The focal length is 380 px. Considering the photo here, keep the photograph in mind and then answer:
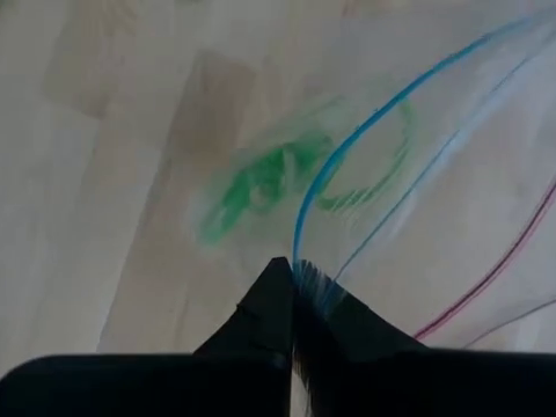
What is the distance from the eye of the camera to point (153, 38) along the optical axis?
0.242 m

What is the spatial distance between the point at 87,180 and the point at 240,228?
0.338 feet

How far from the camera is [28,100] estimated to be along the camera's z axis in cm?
22.5

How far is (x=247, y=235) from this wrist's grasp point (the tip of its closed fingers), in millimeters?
144

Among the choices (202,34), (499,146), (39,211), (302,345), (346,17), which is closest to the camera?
(302,345)

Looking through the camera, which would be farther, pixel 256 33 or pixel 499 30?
pixel 499 30

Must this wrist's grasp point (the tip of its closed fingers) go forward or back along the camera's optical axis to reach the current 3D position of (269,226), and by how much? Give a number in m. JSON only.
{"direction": "forward", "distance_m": 0.145}

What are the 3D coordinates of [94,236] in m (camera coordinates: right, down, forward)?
(-0.117, 0.018, 0.232)

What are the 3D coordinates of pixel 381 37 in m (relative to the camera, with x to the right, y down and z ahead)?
(0.073, -0.122, 0.274)

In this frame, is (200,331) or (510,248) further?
(510,248)

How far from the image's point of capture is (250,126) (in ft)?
0.831

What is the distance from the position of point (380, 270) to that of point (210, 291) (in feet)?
0.392

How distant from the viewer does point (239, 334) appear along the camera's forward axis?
6.3 centimetres

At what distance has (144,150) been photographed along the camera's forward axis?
0.239 meters

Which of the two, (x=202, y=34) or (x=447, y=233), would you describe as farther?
(x=447, y=233)

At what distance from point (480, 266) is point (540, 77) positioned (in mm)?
152

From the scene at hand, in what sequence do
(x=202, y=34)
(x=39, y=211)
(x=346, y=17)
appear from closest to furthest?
(x=39, y=211)
(x=202, y=34)
(x=346, y=17)

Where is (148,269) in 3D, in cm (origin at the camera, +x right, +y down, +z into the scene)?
(-8.4, 3.9, 23.8)

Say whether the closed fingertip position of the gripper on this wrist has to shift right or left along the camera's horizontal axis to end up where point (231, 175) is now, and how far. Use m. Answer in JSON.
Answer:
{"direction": "left", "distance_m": 0.034}

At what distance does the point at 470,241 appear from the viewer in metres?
0.285

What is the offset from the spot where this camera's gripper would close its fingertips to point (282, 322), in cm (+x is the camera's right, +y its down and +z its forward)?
(-0.2, 0.1, -4.2)

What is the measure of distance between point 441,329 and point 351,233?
9.8 centimetres

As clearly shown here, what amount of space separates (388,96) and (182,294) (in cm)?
19.8

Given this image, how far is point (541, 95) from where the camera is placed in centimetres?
29.9

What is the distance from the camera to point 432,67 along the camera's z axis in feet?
0.922

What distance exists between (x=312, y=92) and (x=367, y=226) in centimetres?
10.1

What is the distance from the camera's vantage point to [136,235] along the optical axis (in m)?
0.237
